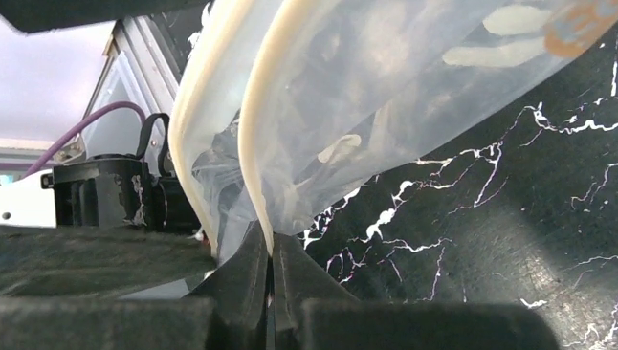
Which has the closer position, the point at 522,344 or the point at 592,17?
the point at 522,344

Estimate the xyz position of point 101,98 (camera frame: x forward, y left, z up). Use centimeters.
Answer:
(61.6, 32.0, 11.9)

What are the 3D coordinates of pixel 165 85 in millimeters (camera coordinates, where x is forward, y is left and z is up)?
(498, 177, 110)

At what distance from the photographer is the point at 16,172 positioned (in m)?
0.614

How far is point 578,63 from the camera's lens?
9.03 inches

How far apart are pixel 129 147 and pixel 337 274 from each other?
369 millimetres

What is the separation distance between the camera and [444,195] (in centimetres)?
27.3

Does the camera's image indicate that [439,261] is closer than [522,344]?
No

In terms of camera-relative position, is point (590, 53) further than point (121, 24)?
No

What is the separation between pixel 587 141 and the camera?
8.88 inches

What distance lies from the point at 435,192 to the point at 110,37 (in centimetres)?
52.0

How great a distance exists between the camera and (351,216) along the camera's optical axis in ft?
1.042

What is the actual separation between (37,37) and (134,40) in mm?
124

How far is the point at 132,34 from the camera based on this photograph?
55.6 centimetres

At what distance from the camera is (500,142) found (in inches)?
9.94

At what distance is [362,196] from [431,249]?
0.063m

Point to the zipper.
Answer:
(252, 113)

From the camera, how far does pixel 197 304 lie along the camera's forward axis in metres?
0.035
